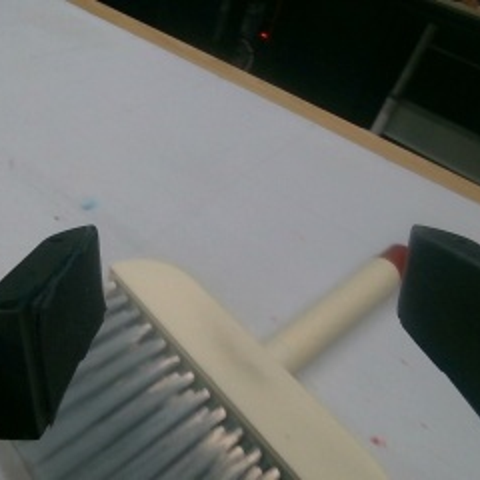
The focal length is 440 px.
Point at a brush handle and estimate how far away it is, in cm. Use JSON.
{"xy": [299, 343], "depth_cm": 22.7}
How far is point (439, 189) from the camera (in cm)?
40.6
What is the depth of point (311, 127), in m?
0.44
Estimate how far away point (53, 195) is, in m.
0.27
